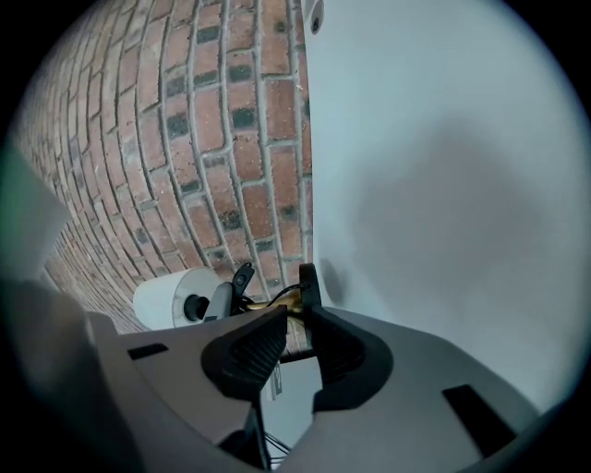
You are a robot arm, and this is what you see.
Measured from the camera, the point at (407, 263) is 9 cm away.
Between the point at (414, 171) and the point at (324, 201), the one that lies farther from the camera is the point at (324, 201).
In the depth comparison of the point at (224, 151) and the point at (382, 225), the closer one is the point at (382, 225).
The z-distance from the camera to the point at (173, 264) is 27 cm.
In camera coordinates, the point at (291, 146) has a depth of 22 cm.
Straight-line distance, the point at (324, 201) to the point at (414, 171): 16 cm.
